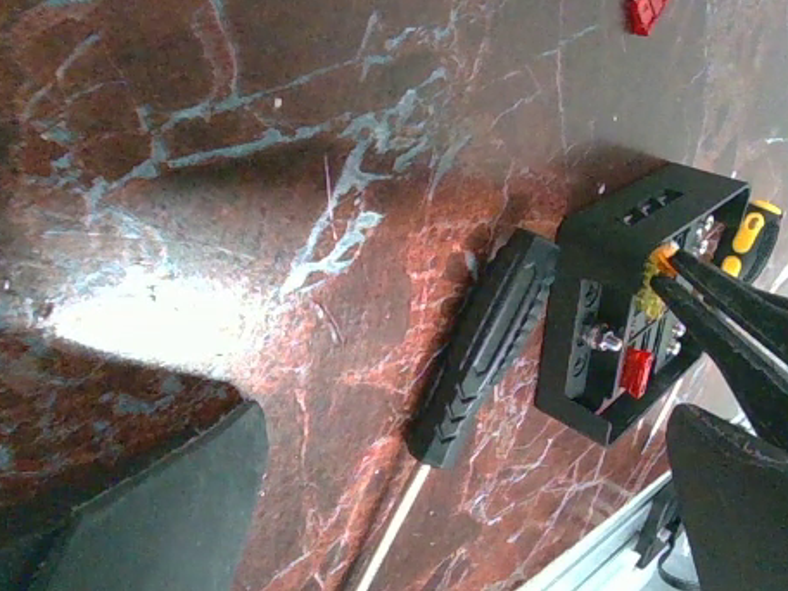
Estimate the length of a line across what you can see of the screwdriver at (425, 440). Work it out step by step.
True span ≈ 1.7 cm
Opposite edges: (408, 430), (457, 459)
Apparent span = √((457 − 408)² + (459 − 430)²) = 57 px
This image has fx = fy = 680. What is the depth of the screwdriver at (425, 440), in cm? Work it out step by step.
Distance from the camera = focal length × true span ÷ apparent span = 680 × 1.7 ÷ 57 = 20.3 cm
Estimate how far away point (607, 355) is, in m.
0.250
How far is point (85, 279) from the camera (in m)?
0.110
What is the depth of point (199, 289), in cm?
12.8
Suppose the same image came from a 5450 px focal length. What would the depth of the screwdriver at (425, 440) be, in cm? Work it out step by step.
Distance from the camera = focal length × true span ÷ apparent span = 5450 × 1.7 ÷ 57 = 162.5 cm
